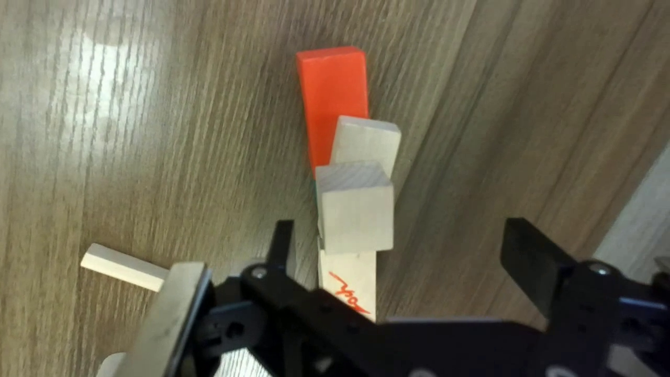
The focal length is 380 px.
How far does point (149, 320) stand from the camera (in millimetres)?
92

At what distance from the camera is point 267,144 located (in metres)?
0.21

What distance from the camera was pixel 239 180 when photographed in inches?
8.59

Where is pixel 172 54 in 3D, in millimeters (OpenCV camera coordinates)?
(-78, -65, 185)

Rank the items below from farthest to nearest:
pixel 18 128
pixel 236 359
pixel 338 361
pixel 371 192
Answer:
pixel 236 359 → pixel 18 128 → pixel 371 192 → pixel 338 361

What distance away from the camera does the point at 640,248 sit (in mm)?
286

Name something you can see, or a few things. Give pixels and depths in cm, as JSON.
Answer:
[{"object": "block", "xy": [358, 220], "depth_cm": 16.2}]

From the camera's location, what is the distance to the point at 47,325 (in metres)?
0.24

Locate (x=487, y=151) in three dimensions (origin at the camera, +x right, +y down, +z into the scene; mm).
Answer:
(93, -23, 234)

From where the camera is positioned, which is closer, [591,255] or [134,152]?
[134,152]

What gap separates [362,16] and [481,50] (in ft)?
0.22

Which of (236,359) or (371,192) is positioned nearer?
(371,192)

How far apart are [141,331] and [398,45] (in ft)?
0.57

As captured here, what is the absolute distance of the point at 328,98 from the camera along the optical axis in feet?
0.58

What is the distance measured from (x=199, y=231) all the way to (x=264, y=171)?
0.179ft

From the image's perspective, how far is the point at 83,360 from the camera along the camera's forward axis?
257 mm

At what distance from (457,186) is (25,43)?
0.24 meters

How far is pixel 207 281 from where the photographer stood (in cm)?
10.7
